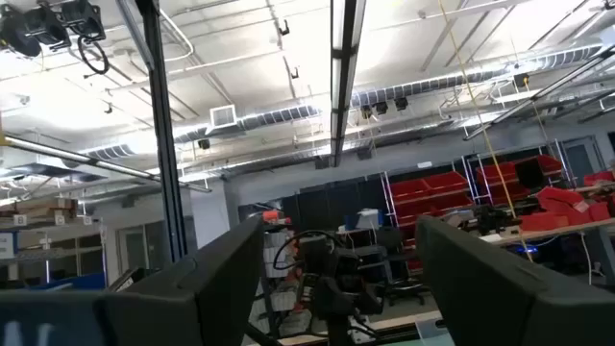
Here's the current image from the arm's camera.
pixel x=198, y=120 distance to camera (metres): 4.14
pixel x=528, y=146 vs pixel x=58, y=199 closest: pixel x=58, y=199
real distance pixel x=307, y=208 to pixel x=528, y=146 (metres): 3.53
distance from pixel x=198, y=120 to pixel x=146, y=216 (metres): 1.90
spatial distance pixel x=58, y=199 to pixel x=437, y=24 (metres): 4.46
